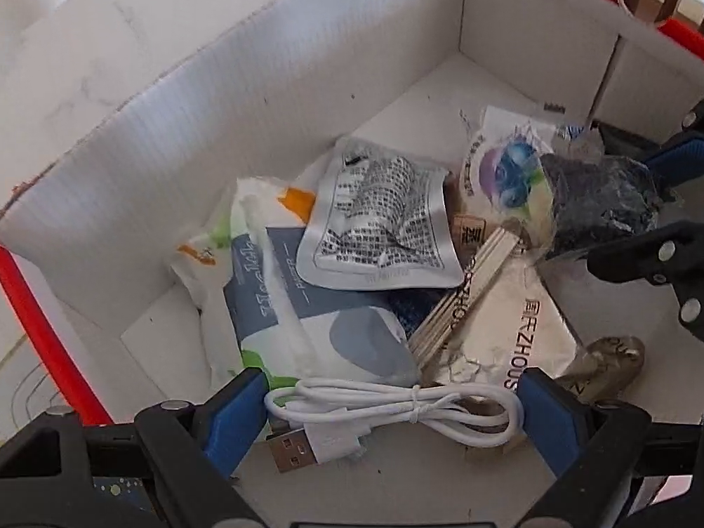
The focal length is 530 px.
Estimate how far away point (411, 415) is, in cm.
14.4
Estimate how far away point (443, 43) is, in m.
0.309
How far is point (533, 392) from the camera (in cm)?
12.7
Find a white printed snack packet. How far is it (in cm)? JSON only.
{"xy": [376, 232], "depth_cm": 22.7}
